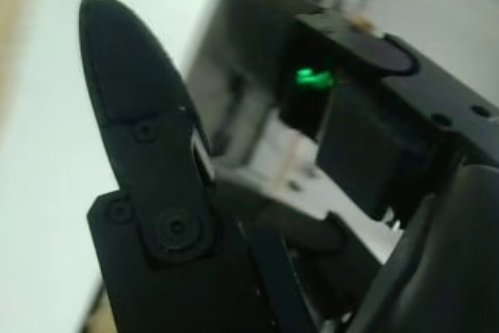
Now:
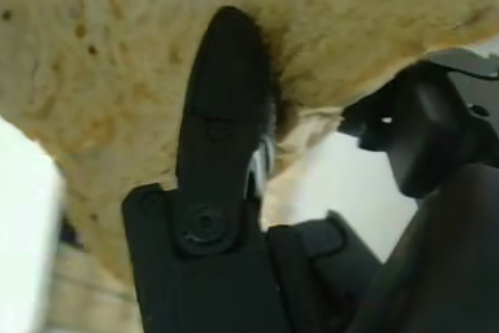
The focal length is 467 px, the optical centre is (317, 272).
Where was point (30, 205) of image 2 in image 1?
[47, 316]
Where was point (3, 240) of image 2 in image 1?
out of view
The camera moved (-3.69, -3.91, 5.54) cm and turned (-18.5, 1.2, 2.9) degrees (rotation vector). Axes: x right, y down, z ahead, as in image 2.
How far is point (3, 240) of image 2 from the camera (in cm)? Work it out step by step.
In image 1: out of view, so can't triangulate
Depth ≈ 45.4 cm
